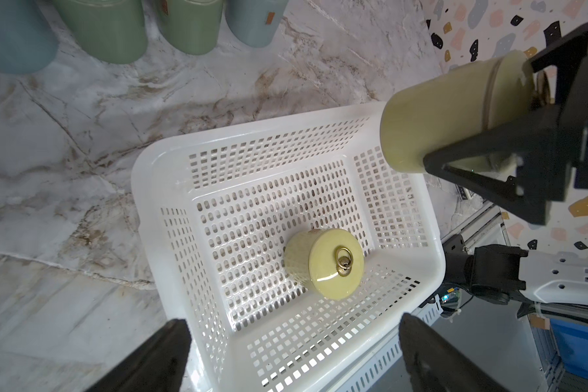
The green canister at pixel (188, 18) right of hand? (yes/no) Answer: no
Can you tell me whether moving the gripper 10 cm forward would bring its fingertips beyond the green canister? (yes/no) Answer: no
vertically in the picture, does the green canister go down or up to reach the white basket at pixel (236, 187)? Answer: down
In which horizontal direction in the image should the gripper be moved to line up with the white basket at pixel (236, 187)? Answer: left
